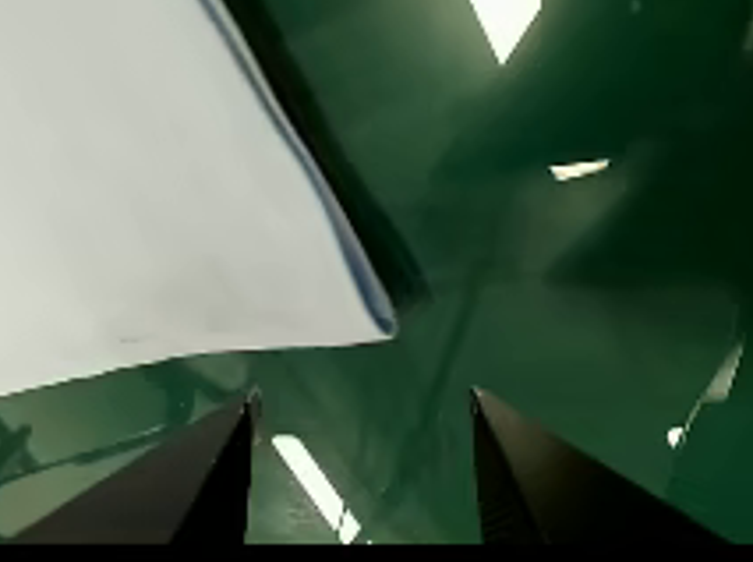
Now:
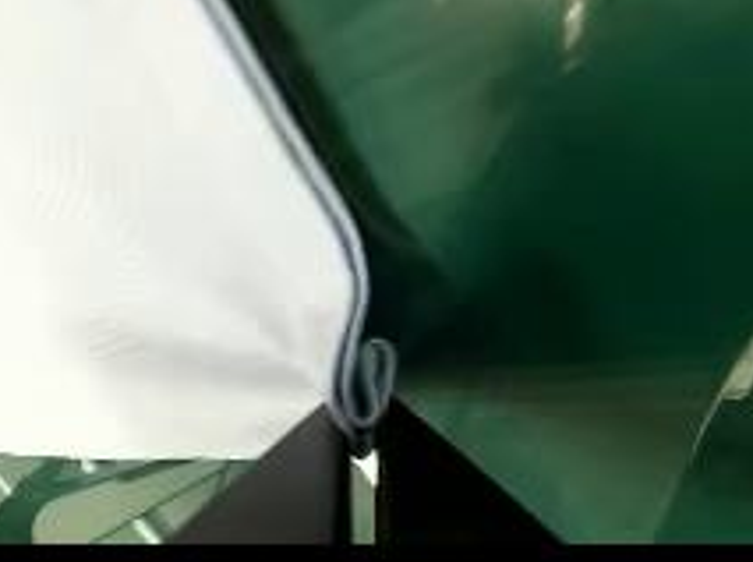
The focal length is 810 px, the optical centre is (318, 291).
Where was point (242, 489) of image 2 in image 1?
on the gripper
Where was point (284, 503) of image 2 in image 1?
on the gripper
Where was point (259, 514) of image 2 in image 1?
on the gripper
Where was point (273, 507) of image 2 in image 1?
on the gripper
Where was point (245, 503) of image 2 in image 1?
on the gripper
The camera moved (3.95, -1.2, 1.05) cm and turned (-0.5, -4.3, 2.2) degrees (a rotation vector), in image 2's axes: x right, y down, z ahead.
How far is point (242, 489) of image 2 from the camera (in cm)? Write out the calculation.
In image 1: it moves with the camera, so can't triangulate
Depth ≈ 11.9 cm
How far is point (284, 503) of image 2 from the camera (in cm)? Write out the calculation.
In image 1: it moves with the camera, so can't triangulate
Depth ≈ 11.5 cm
